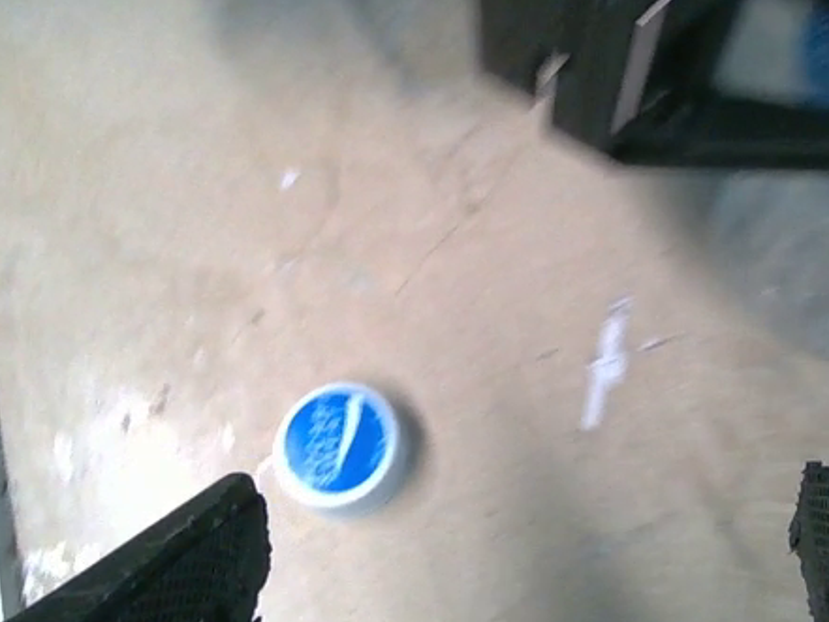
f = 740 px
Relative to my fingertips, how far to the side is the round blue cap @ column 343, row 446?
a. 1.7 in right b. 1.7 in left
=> b
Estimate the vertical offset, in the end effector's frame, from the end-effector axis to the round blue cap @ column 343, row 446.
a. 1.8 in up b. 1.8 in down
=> b
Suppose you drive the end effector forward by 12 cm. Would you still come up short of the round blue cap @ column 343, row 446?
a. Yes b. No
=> b
